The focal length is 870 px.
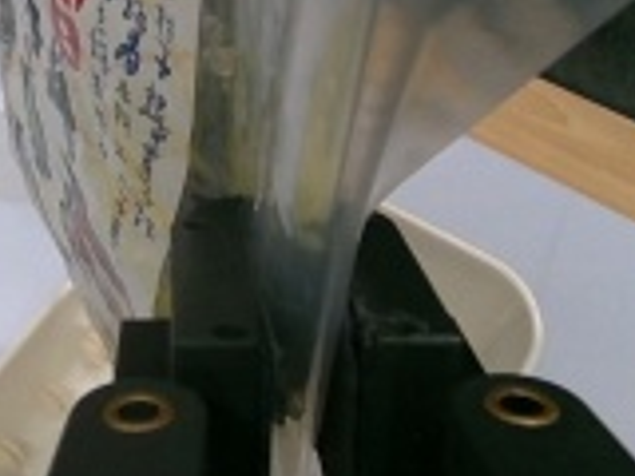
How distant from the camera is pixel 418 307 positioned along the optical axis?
8.4 centimetres

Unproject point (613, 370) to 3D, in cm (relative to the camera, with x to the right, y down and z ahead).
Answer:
(11.9, 5.4, 37.2)

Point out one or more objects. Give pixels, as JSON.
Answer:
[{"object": "tray", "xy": [470, 303]}]

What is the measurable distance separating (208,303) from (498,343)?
0.212 meters

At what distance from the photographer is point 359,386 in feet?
0.259

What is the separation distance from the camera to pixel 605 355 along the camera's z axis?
0.376 meters

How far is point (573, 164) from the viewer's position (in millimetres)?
451

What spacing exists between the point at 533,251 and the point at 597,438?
33.6cm

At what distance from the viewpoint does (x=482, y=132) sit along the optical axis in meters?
0.449

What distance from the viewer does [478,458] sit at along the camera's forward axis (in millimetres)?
68

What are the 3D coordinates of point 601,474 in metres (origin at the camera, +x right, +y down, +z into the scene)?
(0.020, 0.017, 0.066)

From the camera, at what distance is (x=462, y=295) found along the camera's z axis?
11.36 inches

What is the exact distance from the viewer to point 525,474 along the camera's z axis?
6.5 centimetres
